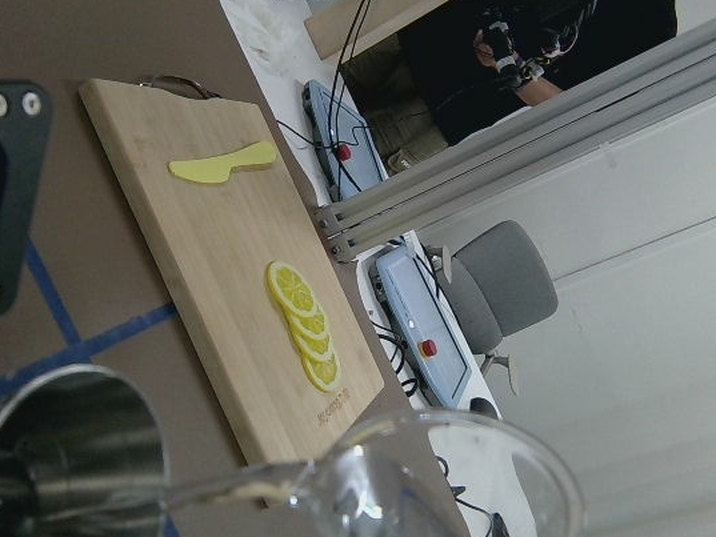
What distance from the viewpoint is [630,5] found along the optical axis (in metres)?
1.502

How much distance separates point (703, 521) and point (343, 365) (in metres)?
2.215

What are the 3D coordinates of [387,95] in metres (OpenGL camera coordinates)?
(0.077, 0.455, -1.606)

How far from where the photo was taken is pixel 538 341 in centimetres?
261.8

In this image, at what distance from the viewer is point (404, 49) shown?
1.556 m

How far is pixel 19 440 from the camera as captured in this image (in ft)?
0.570

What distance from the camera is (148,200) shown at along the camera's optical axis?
43.7 centimetres

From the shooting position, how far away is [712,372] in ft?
7.900

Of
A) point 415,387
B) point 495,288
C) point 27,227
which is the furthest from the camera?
point 495,288

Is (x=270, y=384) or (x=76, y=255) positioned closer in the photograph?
(x=76, y=255)

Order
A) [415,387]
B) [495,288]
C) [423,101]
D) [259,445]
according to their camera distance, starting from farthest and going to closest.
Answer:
1. [495,288]
2. [423,101]
3. [415,387]
4. [259,445]

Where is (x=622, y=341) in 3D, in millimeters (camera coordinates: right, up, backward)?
(1083, -301, -2502)

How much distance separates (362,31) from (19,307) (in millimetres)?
1088

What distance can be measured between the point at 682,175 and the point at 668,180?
49 mm

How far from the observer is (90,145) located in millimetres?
433

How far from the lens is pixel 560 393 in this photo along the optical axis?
2.637m

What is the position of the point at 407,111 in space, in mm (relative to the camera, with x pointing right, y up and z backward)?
(129, 412, -1604)

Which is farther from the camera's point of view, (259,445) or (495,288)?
(495,288)

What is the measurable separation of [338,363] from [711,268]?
2.225 meters

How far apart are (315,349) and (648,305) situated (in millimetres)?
2242

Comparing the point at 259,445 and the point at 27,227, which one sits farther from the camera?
the point at 259,445

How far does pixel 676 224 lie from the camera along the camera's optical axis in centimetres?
232.9

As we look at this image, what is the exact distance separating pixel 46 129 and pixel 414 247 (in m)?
1.079
